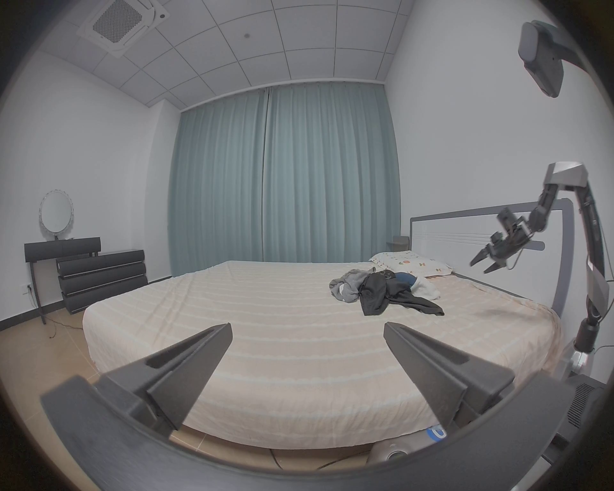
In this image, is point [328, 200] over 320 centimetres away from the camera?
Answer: No
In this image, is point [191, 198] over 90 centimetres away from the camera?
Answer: Yes
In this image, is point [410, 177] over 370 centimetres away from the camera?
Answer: No
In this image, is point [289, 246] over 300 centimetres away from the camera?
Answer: No
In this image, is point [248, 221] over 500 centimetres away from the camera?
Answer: No
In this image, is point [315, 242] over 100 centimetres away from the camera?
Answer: Yes
